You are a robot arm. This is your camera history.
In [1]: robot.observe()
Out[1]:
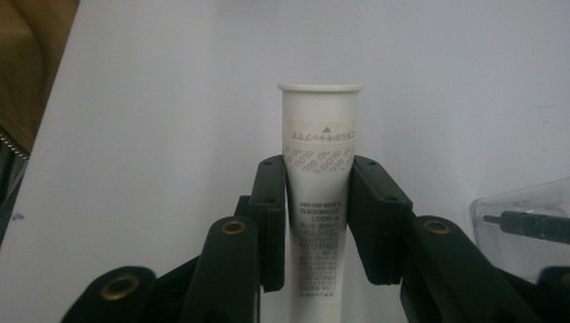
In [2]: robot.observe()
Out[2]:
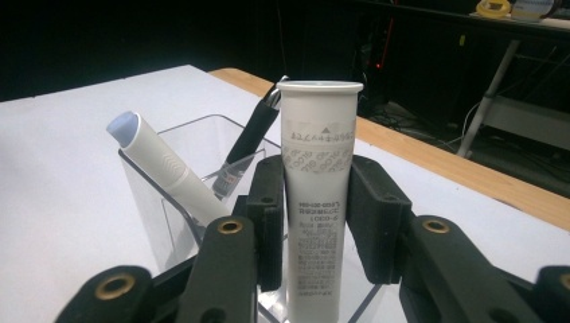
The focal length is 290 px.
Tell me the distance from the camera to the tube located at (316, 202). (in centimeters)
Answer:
Maybe 8.2 centimetres.
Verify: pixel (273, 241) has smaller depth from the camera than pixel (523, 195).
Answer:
yes
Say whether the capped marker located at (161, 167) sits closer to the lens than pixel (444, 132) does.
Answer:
yes
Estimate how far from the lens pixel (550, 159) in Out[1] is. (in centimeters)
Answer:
17.8 centimetres or so.
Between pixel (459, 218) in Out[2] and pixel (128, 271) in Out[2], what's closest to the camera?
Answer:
Going with pixel (128, 271) in Out[2].
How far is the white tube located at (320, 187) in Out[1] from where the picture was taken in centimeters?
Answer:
7.4 centimetres from the camera.
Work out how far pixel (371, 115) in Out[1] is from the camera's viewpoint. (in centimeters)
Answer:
It's 17.4 centimetres away.
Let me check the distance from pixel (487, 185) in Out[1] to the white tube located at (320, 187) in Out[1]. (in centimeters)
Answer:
Around 14.4 centimetres, point to point.
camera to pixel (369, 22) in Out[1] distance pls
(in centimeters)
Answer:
I'd estimate 19.4 centimetres.
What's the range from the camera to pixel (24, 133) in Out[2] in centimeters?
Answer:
I'd say 32.9 centimetres.
